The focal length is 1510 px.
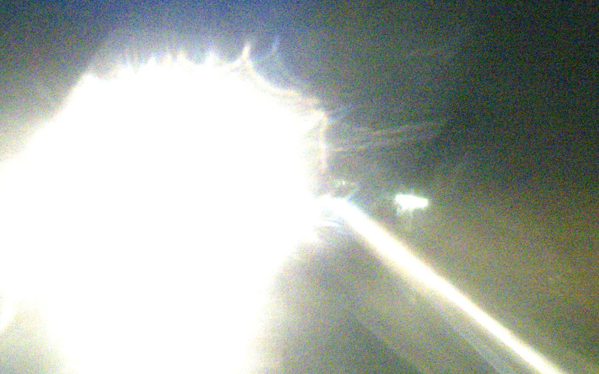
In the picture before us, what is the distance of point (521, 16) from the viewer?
142 feet

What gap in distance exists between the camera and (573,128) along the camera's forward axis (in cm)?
3928

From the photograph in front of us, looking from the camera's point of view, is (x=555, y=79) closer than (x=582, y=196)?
No

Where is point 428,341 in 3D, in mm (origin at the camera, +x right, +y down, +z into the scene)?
(1222, 1446, 14255)

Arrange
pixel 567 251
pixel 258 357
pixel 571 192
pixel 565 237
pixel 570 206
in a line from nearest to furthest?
pixel 258 357 < pixel 567 251 < pixel 565 237 < pixel 570 206 < pixel 571 192

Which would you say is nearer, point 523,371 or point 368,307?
point 523,371

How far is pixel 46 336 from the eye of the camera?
14601 mm

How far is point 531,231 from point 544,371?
15399mm

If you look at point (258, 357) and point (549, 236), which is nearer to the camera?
point (258, 357)

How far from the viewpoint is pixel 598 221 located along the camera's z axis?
23.2m

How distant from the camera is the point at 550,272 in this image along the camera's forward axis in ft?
68.3

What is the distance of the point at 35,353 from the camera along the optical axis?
13.1m

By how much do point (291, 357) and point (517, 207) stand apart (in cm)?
2061

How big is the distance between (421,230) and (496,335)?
1975 centimetres

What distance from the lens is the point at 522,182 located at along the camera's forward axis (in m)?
38.8

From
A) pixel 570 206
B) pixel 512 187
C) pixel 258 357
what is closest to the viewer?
pixel 258 357

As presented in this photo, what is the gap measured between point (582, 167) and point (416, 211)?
393 cm

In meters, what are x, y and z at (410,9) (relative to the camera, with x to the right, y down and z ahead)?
(4.11, -6.51, 55.87)

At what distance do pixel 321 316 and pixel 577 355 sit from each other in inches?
197

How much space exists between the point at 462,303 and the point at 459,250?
11.8m

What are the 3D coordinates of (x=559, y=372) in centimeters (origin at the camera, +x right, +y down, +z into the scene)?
(200, 142, 1161)

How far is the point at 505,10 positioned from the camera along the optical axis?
1706 inches

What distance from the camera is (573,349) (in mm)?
13249
